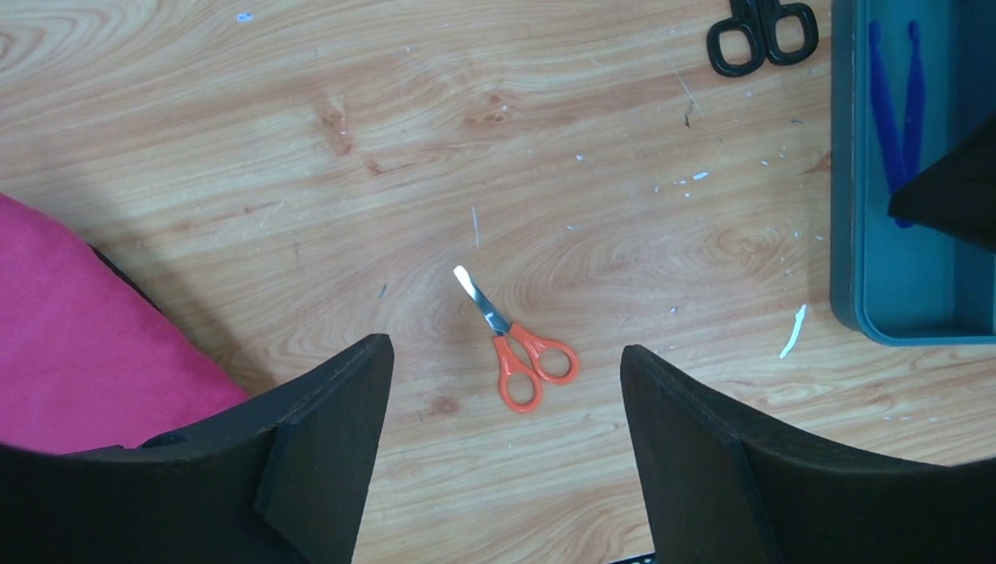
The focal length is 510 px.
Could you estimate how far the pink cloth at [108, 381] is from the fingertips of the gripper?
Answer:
I estimate 214 millimetres.
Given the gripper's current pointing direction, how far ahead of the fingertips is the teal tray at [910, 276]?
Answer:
Still 116 millimetres.
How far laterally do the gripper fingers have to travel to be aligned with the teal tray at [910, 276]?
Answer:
235 millimetres right, approximately.
